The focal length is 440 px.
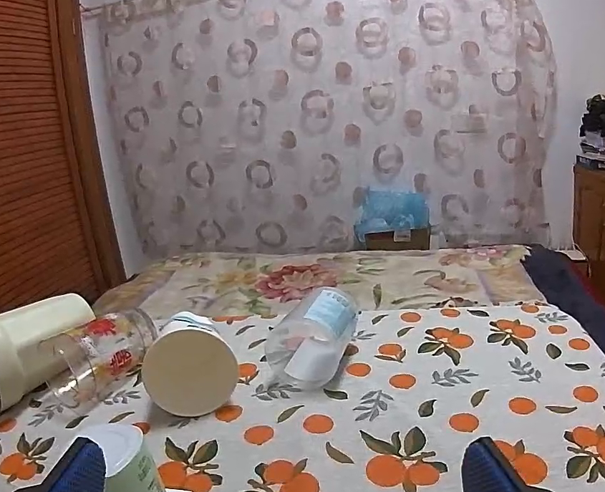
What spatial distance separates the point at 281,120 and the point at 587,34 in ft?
5.632

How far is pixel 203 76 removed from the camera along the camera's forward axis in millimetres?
2164

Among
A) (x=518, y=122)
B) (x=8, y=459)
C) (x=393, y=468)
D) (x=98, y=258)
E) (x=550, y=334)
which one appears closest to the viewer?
(x=393, y=468)

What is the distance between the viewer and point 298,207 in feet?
7.514

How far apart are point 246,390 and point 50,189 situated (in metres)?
1.198

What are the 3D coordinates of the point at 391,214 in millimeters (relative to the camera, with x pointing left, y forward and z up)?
(-434, 2126, 160)

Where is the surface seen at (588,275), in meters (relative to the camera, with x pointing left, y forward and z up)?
(-1.454, 1.901, -0.087)

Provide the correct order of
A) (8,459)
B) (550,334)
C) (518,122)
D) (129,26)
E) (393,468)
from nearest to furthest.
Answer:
(393,468), (8,459), (550,334), (518,122), (129,26)

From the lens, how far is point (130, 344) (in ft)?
1.221

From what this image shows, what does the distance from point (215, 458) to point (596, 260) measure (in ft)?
7.084

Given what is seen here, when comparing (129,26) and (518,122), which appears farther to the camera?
(129,26)

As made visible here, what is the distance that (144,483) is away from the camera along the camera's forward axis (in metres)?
0.187

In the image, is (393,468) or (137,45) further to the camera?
(137,45)

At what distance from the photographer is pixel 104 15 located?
2.116m

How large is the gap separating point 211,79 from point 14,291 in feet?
5.038

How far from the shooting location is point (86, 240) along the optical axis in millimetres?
1398

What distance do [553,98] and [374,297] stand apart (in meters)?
1.590

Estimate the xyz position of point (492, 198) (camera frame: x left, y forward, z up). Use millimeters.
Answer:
(-953, 2075, 264)

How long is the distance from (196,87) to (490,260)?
1.668 meters

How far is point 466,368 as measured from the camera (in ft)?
1.092

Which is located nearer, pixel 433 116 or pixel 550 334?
pixel 550 334

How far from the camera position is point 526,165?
1.996m

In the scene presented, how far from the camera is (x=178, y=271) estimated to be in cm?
148.7
